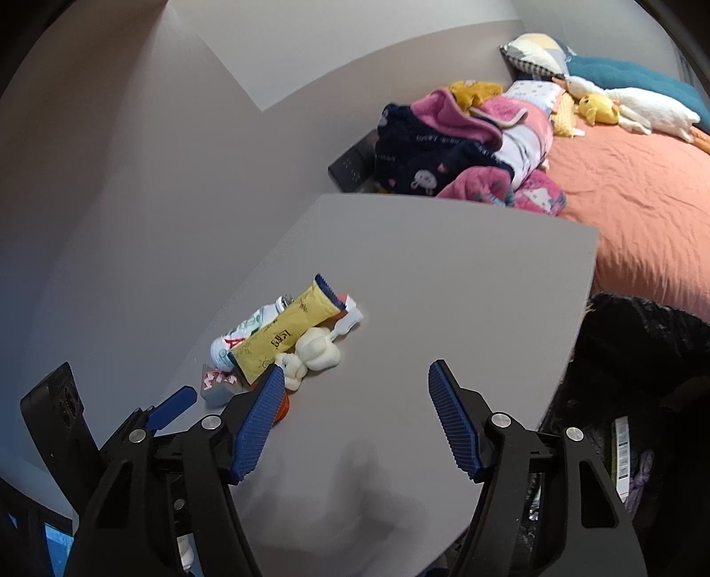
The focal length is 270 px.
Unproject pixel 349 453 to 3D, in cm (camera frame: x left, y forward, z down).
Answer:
(0.5, 20.3, 13.0)

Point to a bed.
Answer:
(644, 200)

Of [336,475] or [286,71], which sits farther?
[286,71]

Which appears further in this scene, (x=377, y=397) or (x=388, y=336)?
(x=388, y=336)

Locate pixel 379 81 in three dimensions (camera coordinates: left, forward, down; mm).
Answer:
(-58, 516, -541)

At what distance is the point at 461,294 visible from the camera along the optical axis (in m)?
0.24

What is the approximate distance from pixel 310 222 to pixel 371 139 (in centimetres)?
26.9

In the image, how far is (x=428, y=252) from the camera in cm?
29.4

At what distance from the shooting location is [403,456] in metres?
0.18

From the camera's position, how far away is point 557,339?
6.65 inches

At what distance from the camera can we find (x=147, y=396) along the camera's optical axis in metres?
0.40

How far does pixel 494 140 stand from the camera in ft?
1.25

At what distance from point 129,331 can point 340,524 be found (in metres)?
0.45

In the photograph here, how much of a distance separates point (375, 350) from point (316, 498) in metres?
0.15

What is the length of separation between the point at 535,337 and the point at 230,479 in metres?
0.22

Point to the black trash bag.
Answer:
(644,377)

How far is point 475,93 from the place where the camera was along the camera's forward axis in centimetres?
46.5

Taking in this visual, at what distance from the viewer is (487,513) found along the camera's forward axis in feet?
0.13

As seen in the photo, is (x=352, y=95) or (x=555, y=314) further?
(x=352, y=95)
